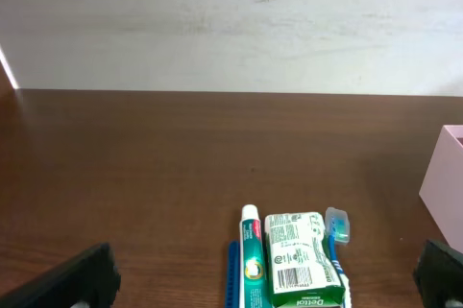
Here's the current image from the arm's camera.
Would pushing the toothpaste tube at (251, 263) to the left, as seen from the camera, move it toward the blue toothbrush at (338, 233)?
No
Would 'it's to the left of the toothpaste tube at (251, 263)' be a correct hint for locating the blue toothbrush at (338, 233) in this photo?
No
